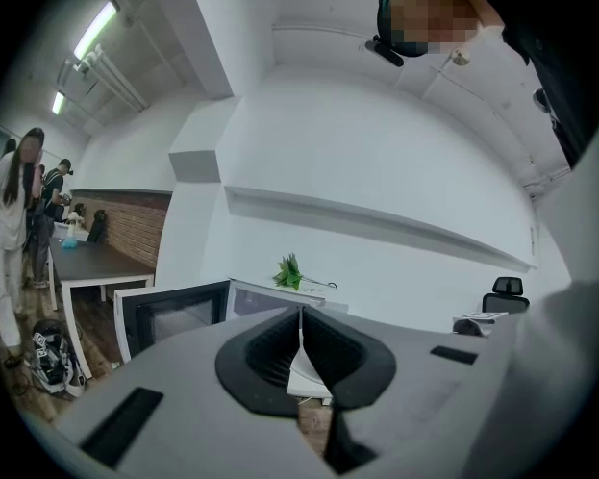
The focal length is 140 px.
The point at (x=366, y=257) lies at roughly 35.9 in from the camera.
Judging by eye, the point at (x=428, y=282) is 34.4 in from the camera.
The distance from the camera to the point at (x=256, y=194) is 35.8 in.
